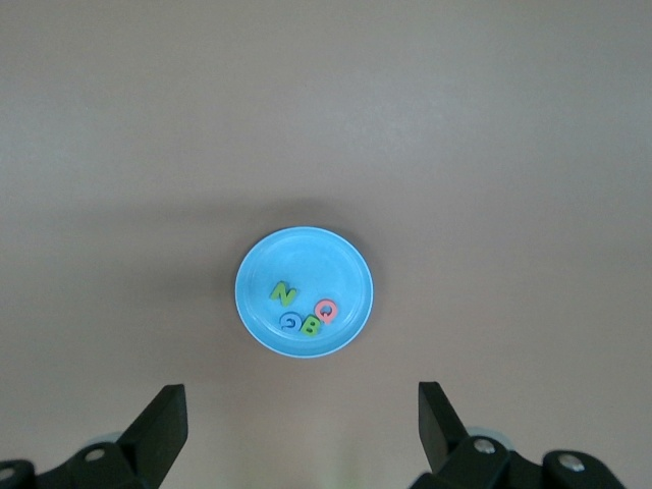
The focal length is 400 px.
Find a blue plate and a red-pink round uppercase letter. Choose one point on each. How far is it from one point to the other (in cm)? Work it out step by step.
Blue plate: at (304, 285), depth ≈ 58.5 cm
Red-pink round uppercase letter: at (324, 310), depth ≈ 59.0 cm
Gap across the image ≈ 4.8 cm
Depth gap = 59.0 - 58.5 = 0.5 cm
Total distance = √(gap across the image² + depth gap²) = √(4.8² + 0.5²) = 4.8 cm
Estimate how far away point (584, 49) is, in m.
0.52
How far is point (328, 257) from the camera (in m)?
0.58
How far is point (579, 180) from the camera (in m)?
0.56
